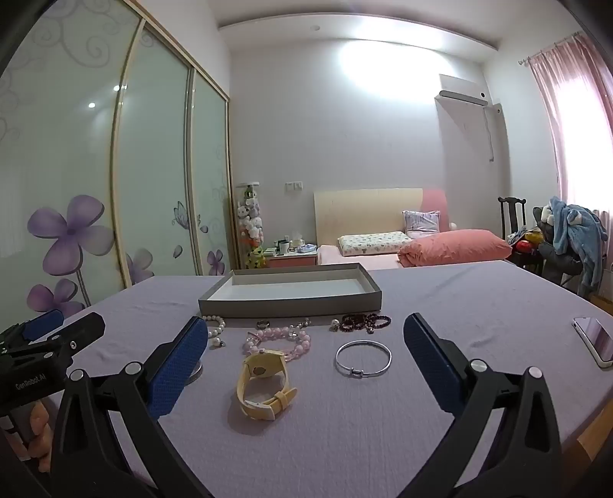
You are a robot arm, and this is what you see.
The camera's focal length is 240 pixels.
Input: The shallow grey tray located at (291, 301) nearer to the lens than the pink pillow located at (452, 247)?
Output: Yes.
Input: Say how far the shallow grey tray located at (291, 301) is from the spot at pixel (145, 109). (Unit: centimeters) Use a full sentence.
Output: The 3D distance between the shallow grey tray located at (291, 301) and the spot at pixel (145, 109) comes to 144.0 centimetres.
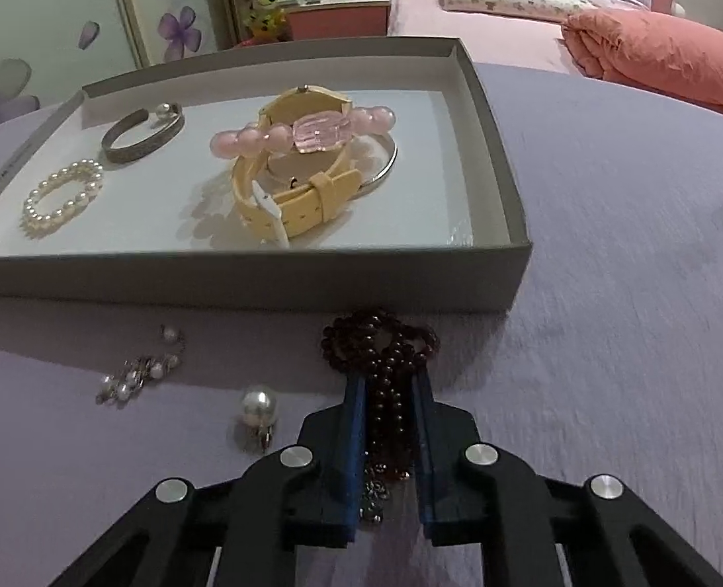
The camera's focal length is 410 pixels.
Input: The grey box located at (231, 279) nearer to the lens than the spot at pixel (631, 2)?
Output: Yes.
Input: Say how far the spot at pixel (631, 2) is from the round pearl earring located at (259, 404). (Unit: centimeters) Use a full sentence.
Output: The 3D distance between the spot at pixel (631, 2) and the round pearl earring located at (259, 404) comes to 220.2 centimetres.
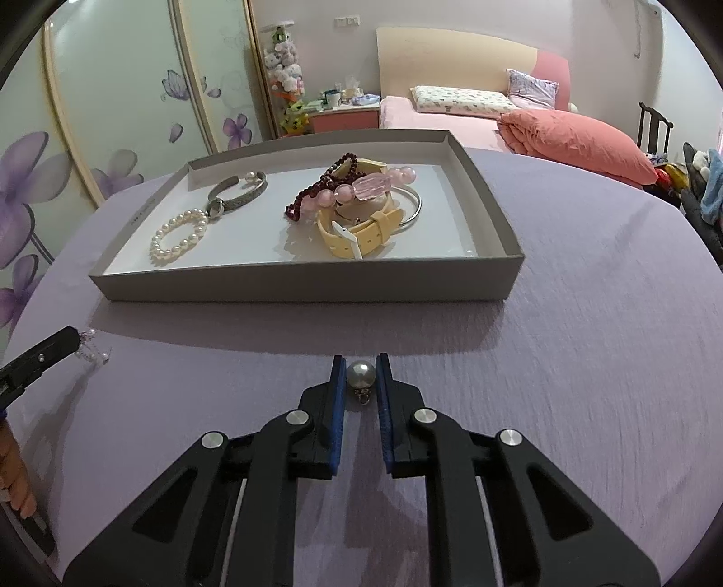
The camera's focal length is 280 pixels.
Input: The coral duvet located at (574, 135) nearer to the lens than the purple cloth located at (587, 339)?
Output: No.
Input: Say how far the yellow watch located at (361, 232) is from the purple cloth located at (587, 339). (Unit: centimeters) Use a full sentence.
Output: The 3D distance between the yellow watch located at (361, 232) and the purple cloth located at (587, 339) comes to 15.3 centimetres.
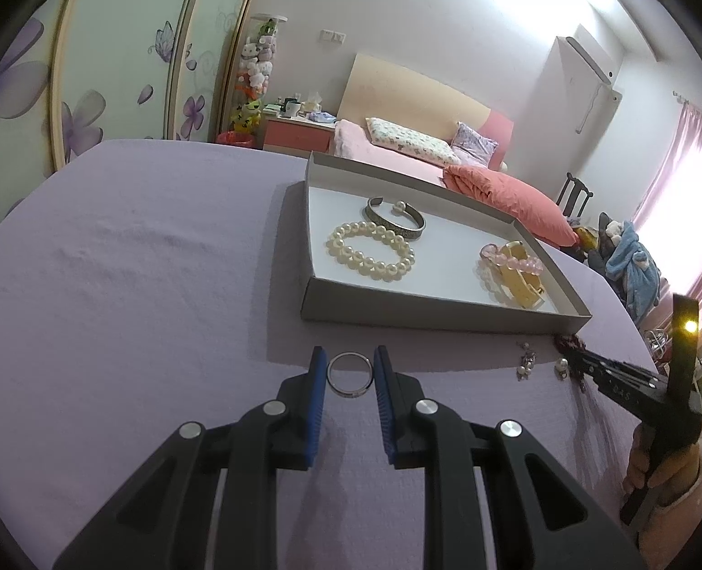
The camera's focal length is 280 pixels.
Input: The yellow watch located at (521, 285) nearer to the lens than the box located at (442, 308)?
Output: No.
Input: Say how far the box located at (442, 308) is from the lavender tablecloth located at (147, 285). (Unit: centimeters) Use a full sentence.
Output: The 3D distance between the box located at (442, 308) and the lavender tablecloth located at (147, 285) comes to 19.1 centimetres.
